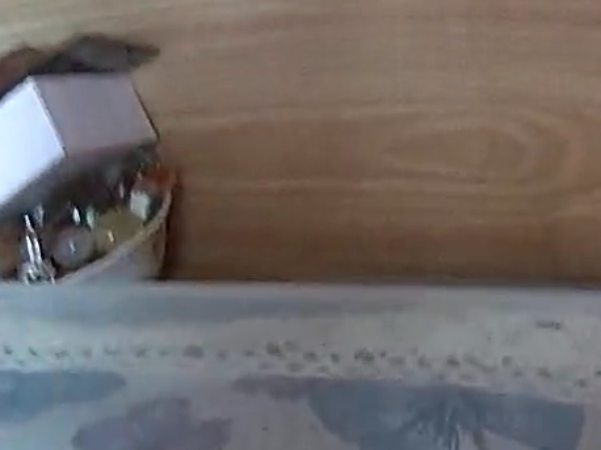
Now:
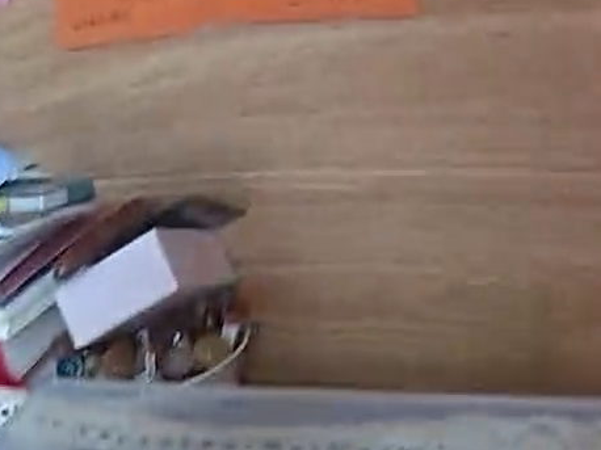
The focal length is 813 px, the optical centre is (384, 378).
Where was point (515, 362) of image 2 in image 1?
[514, 231]
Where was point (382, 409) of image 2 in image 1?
[331, 300]
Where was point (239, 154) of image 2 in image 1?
out of view
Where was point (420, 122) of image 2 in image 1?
out of view
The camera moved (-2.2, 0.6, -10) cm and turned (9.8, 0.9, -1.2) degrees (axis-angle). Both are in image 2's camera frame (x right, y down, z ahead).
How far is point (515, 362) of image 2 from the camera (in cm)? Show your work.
In image 1: (514, 231)
Lens distortion: small
Without the rotation = (514, 231) rotated by (-9.8, -0.9, 1.2) degrees = (501, 374)
Disparity in x = 501 - 515 = -14 px
Pixels from centre = 501 - 384 = 117 px
Depth = (focal length · move right - pixels from centre · move ahead) / disparity = (813 · (-2.2) - 117 · (-10)) / (-14) = (-1788.6 - (-1170)) / (-14) = -618.6 / (-14) = 44.2 cm
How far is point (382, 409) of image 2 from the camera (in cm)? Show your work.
In image 1: (331, 300)
Lens distortion: small
Without the rotation = (331, 300) rotated by (-9.8, -0.9, 1.2) degrees = (318, 438)
Disparity in x = 318 - 382 = -64 px
Pixels from centre = 318 - 384 = -66 px
Depth = (focal length · move right - pixels from centre · move ahead) / disparity = (813 · (-2.2) - (-66) · (-10)) / (-64) = (-1788.6 - 660) / (-64) = -2448.6 / (-64) = 38.3 cm
